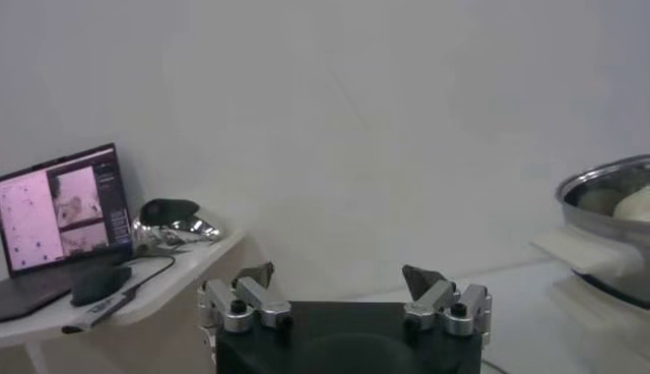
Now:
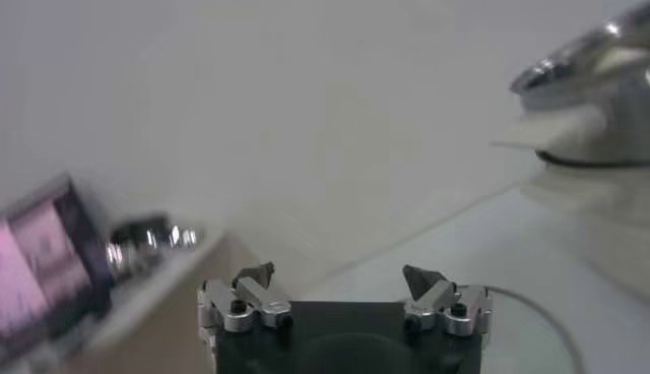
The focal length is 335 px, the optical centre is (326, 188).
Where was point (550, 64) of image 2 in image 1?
[595, 174]
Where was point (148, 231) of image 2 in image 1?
[176, 214]
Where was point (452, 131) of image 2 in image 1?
[482, 197]
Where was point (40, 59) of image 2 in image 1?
[119, 32]
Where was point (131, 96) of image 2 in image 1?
[192, 86]
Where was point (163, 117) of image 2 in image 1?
[216, 113]
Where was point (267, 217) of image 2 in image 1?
[287, 230]
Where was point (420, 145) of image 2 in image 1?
[449, 202]
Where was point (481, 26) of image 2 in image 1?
[534, 109]
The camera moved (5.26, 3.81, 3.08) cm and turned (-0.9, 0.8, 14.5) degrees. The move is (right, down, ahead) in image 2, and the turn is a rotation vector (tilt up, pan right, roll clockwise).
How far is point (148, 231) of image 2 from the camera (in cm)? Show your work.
In image 1: (176, 214)
Lens distortion: small
With the camera's turn undone = (176, 214) rotated by (0.9, -0.8, -14.5) degrees = (181, 246)
Shift in x = 181 - 148 = 33 px
Pixels from centre = 181 - 326 = -145 px
Depth = (focal length × move right - pixels from centre × move ahead) / shift = (335 × 5.26 - (-145) × 3.08) / 33 = (1762.1 - (-446.6)) / 33 = 2208.7 / 33 = 66.9 cm
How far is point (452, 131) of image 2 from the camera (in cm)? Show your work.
In image 1: (482, 197)
Lens distortion: small
With the camera's turn undone = (482, 197) rotated by (0.9, -0.8, -14.5) degrees = (473, 153)
Shift in y = 153 - 131 = 22 px
Pixels from centre = 153 - 188 = -35 px
Depth = (focal length × move down - pixels from centre × move ahead) / shift = (335 × 3.81 - (-35) × 3.08) / 22 = (1276.35 - (-107.8)) / 22 = 1384.15 / 22 = 62.9 cm
